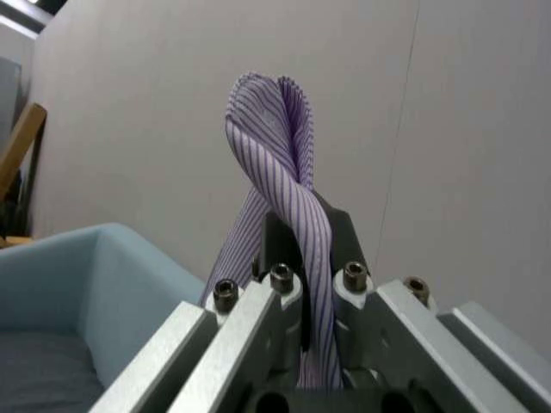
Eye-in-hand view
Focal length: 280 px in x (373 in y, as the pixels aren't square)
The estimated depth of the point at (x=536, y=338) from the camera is 35 cm.
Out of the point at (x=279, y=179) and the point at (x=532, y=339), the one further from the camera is the point at (x=532, y=339).
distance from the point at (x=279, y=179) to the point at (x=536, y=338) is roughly 43 cm
